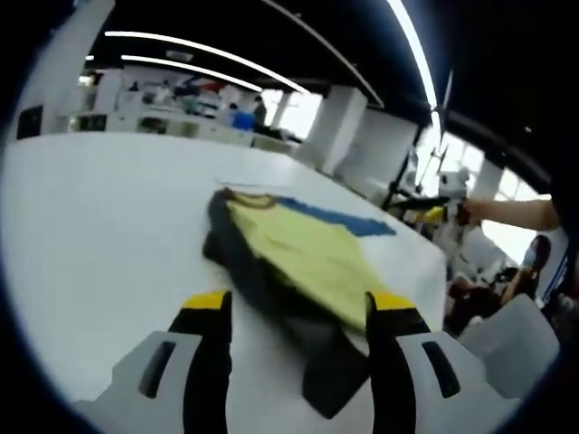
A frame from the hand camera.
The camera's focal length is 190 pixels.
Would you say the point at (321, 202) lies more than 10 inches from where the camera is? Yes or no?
Yes.
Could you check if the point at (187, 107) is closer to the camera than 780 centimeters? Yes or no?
Yes.
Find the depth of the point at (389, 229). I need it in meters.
0.633 meters.
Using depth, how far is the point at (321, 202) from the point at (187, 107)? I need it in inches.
220.8 inches.
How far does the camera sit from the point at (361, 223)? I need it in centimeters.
57.3 centimeters.
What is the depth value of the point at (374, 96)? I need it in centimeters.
379.6 centimeters.
